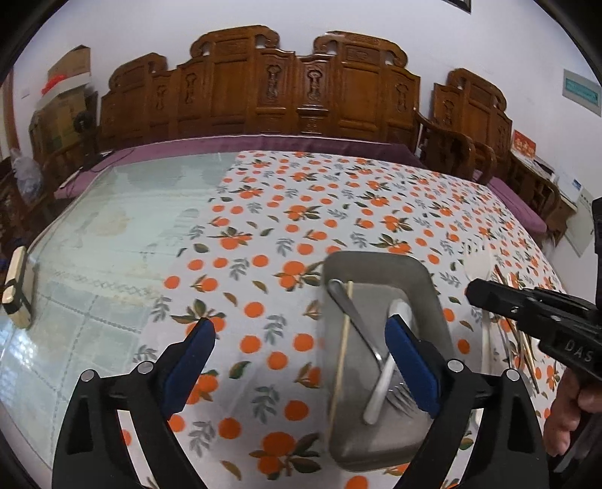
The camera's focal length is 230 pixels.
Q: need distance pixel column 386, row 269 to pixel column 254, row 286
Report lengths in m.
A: 0.160 m
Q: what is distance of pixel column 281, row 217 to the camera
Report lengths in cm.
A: 37.3 cm
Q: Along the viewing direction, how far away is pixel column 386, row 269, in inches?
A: 10.2 in
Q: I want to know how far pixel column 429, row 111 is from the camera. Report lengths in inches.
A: 40.3 in
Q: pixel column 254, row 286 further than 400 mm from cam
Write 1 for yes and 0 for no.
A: 0
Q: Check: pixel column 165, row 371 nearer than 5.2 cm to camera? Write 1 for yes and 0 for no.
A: 0
